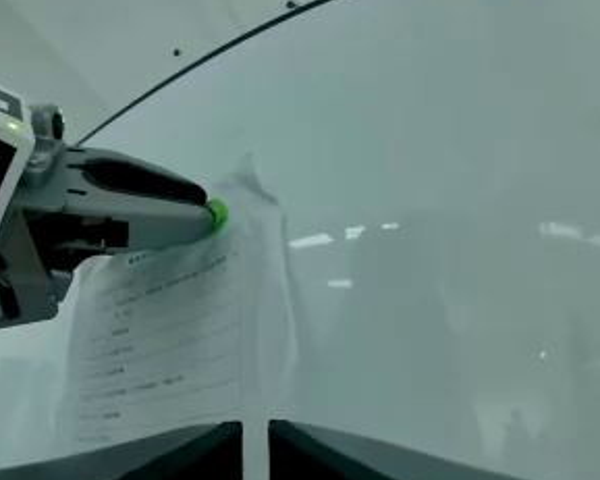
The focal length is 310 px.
Camera distance of the point at [443, 86] in centimetres? No need to be exact. Don't use digits. twenty centimetres
Please tell me the depth of the point at [428, 123] as seen from the camera. Use centimetres. No need to be exact. Don't use digits. nineteen centimetres
what is distance of the point at [499, 181] to the camera
Use centimetres. No need to be exact. Don't use digits. fifteen centimetres
Which of the two, the point at [466, 306] or the point at [289, 123], is further from the camera? the point at [289, 123]
Measure the straight-line distance from the point at [443, 86] to the point at [499, 181]. Use centimetres. No need to be exact. Don't use digits. nine centimetres
Q: distance between the point at [289, 123] and the point at [179, 217] in centimetres? No need to be exact. Don't use digits. twelve centimetres
Need depth of the point at [179, 217] from the camera. Use centimetres. No need to be exact. Don't use digits. nineteen centimetres
